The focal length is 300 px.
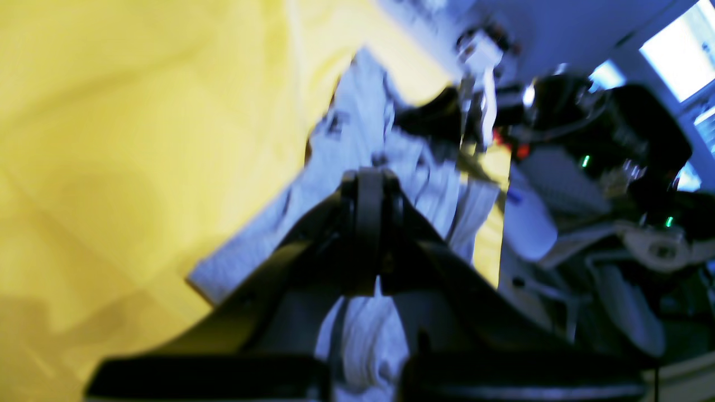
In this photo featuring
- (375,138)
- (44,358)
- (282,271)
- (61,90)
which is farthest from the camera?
(375,138)

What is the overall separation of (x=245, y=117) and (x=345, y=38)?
0.760ft

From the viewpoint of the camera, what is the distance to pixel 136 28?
23.7 centimetres

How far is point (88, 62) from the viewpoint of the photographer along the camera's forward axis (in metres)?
0.203

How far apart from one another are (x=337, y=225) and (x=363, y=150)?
0.235m

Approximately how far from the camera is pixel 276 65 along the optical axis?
308 millimetres

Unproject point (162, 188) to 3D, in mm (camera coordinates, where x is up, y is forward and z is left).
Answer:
(10, 191, 127)

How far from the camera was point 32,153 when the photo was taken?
0.162m

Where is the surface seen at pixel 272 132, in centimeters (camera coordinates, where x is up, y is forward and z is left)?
(6.2, 26.3, 7.8)

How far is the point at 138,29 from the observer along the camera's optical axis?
0.237m

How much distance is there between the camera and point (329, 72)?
0.353m

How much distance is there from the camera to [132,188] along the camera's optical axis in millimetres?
181

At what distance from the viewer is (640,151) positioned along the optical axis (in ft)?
1.126

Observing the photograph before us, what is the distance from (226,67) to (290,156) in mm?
99

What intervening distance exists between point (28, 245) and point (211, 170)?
100 mm

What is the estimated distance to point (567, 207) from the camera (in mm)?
1318

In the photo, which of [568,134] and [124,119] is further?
[568,134]

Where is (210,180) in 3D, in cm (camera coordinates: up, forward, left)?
(1.6, 21.1, 10.6)

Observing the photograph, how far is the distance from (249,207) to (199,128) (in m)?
0.070

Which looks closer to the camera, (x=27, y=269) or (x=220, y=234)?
(x=27, y=269)

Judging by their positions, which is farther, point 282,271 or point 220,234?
point 220,234

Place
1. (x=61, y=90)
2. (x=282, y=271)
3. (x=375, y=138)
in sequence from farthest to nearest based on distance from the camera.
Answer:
(x=375, y=138) > (x=61, y=90) > (x=282, y=271)

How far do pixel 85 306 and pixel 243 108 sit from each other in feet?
0.573
